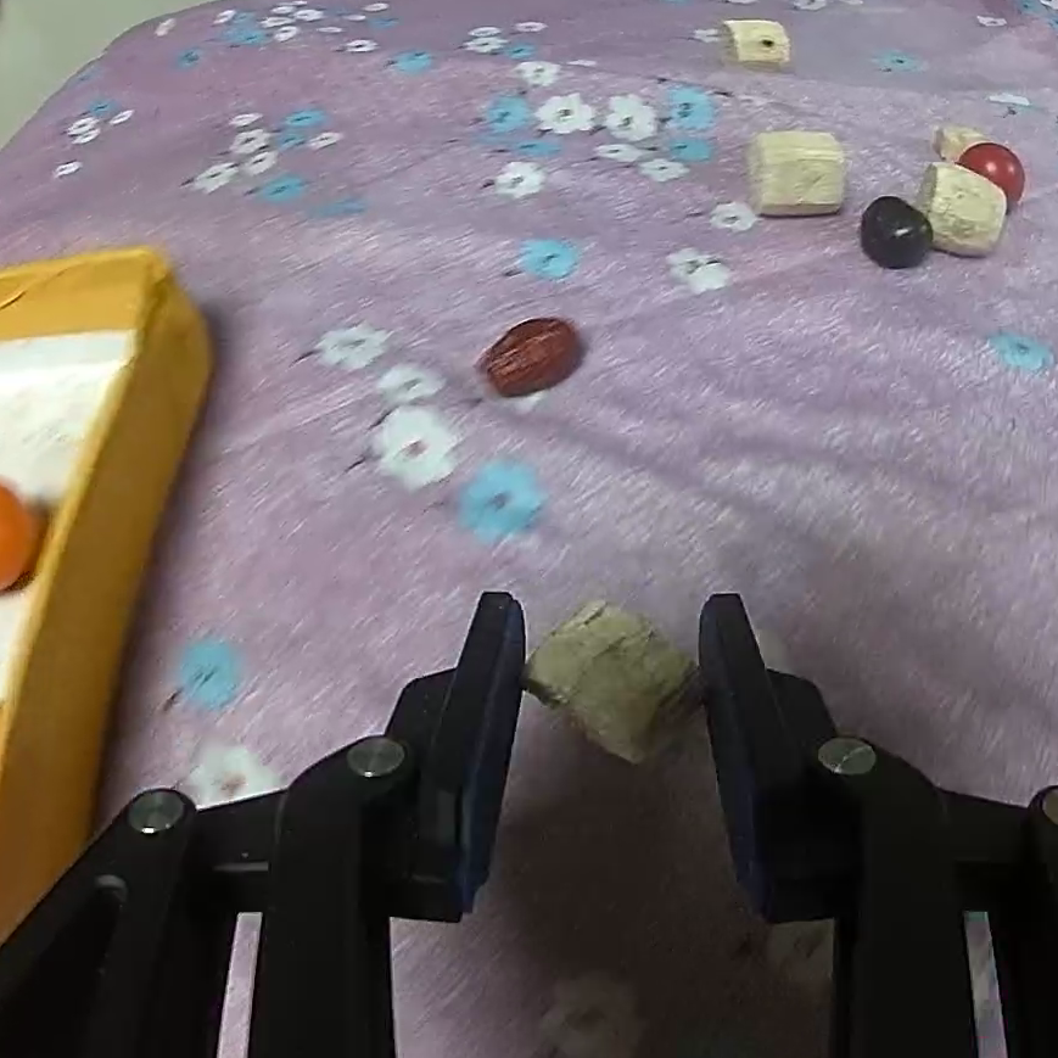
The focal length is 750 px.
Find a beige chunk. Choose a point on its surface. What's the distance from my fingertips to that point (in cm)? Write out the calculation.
Where the fingertips would meet: at (609, 615), depth ≈ 13.1 cm
Beige chunk: at (614, 682), depth ≈ 10.7 cm
Forward = object depth − fingertip depth = 10.7 − 13.1 = -2.4 cm
Right of the fingertips ≈ 0.1 cm
Down from the fingertips ≈ 0.4 cm
Distance = √(forward² + right² + down²) = √((-2.4)² + 0.1² + 0.4²) = 2.4 cm
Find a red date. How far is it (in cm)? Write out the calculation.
Position in the image: (531, 356)
Opposite edges: (484, 381), (579, 333)
Size in pixels = √((579 − 484)² + (381 − 333)²) = 106 px
Physical size ≈ 2.9 cm
Depth = focal length × physical size / size in pixels = 750 × 2.9 / 106 = 20.5 cm
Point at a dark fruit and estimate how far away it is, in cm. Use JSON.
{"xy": [896, 231], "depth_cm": 22.6}
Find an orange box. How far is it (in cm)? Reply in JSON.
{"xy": [133, 451], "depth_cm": 16.3}
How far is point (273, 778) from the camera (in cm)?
13.5
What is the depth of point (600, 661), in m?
0.110
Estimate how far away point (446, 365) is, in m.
0.213
